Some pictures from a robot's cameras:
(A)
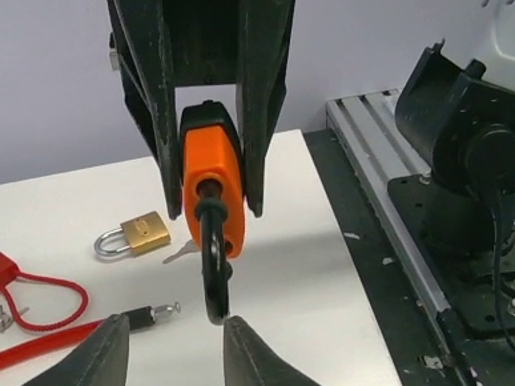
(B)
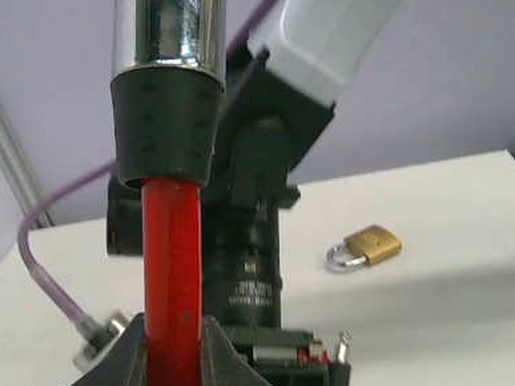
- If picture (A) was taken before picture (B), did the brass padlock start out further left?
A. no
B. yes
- B. yes
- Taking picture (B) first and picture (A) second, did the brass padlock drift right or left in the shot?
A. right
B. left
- B. left
